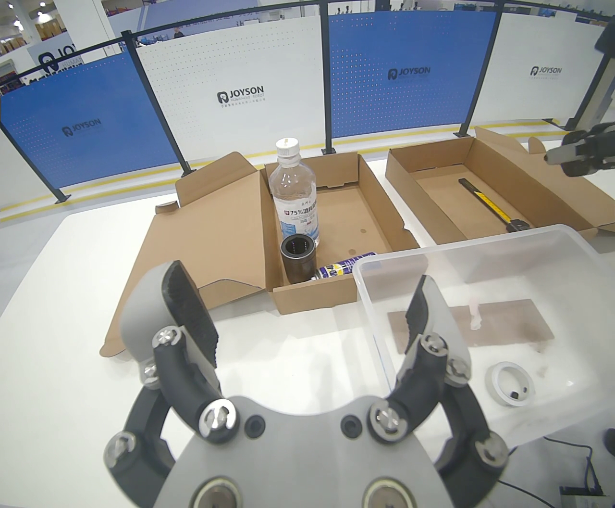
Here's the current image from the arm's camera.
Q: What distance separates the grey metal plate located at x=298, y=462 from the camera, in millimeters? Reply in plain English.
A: The camera is 54 mm from the grey metal plate located at x=298, y=462.
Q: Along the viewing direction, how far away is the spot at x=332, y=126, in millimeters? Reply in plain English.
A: Approximately 2224 mm.
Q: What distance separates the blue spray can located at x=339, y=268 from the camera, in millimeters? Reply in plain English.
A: 330 mm or so.
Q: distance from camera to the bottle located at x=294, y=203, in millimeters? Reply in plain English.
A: It's about 322 mm away.
